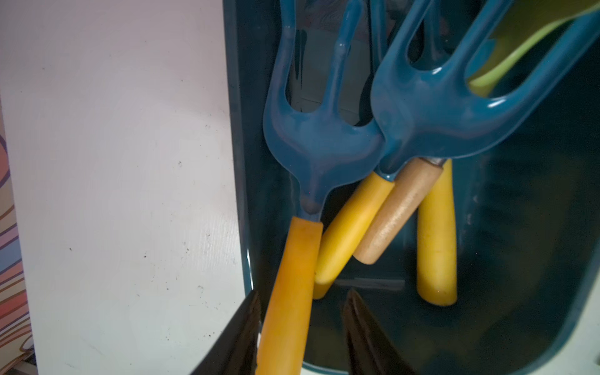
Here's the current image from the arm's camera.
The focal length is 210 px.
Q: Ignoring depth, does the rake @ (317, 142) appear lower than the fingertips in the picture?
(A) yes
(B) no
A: (B) no
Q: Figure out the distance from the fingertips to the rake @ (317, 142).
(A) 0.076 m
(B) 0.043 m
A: (A) 0.076 m
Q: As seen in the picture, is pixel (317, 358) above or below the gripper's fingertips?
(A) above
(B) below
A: (B) below
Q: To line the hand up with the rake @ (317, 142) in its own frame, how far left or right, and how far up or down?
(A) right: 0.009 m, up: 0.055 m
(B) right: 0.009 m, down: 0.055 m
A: (A) right: 0.009 m, up: 0.055 m
